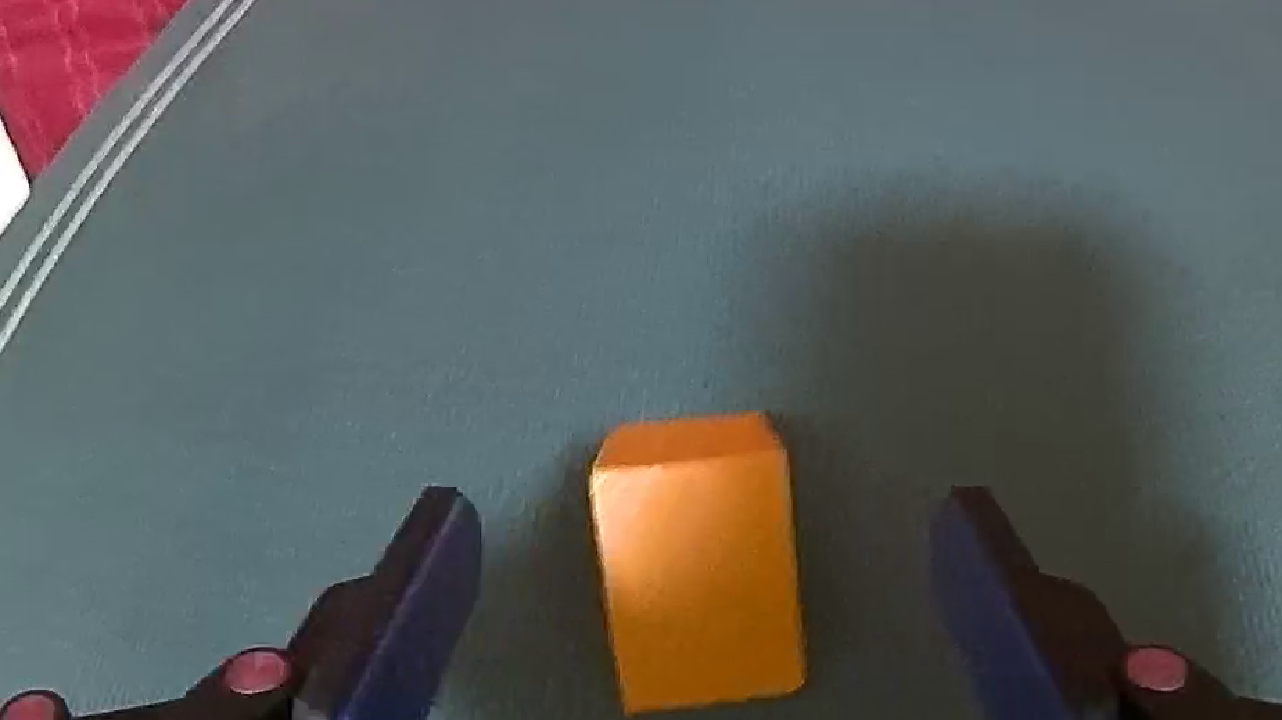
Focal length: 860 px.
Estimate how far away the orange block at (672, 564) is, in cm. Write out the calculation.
True span ≈ 2.9 cm
Endpoints: (598, 573), (796, 551)
Apparent span = √((796 - 598)² + (573 - 551)²) = 199 px
Distance from the camera = focal length × true span / apparent span = 860 × 2.9 / 199 = 12.5 cm
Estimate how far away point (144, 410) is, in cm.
17.1
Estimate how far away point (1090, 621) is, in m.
0.080
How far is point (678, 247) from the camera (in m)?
0.200
